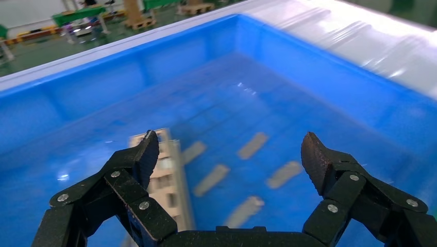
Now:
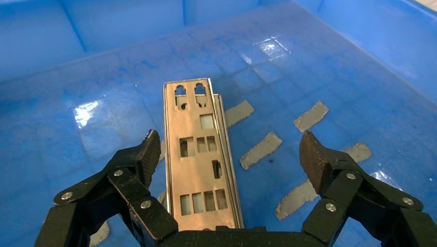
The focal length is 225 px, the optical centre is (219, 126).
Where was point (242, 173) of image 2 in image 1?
[197, 200]
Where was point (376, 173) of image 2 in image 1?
hidden
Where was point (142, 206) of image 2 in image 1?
on the gripper
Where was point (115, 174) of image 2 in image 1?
on the gripper
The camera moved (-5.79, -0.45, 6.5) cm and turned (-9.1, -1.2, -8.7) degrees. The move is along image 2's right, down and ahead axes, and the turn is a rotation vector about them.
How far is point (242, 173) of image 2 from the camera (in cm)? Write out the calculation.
Same point in image 1: (197, 200)
Lens distortion: small
Corrected for the turn = (197, 200) rotated by (9.1, 1.2, 8.7) degrees = (195, 158)
Disparity in x = 195 - 242 = -47 px
Pixels from centre = 195 - 219 = -24 px
Depth = (focal length × move right - pixels from centre × move ahead) / disparity = (225 × (-5.79) - (-24) × 6.5) / (-47) = (-1302.75 - (-156)) / (-47) = -1146.75 / (-47) = 24.4 cm
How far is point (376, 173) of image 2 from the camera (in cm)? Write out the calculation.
Same point in image 1: hidden, so can't triangulate
Depth by eye ≈ 24.7 cm
